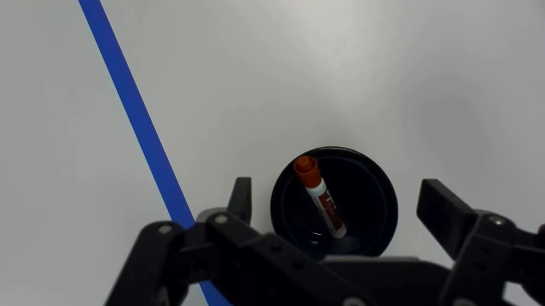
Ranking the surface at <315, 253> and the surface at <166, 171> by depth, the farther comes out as the surface at <166, 171>.
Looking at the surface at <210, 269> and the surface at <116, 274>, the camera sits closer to the surface at <210, 269>.
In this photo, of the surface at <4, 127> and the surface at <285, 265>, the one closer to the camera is the surface at <285, 265>.
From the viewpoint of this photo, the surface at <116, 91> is thirty-seven centimetres away.
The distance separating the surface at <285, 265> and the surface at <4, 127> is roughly forty-four centimetres.
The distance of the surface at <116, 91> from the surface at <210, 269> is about thirty-two centimetres.
